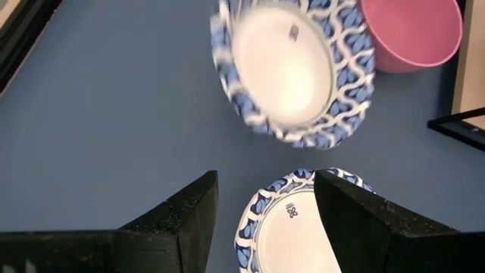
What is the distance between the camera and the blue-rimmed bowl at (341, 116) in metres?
About 0.236 metres.
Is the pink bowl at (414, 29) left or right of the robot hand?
That's right.
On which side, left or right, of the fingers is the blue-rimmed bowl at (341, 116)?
right
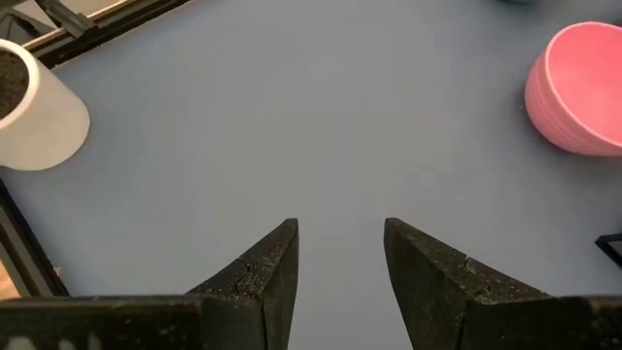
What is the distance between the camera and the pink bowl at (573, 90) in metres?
About 0.383 metres.
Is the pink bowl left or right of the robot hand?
That's right.
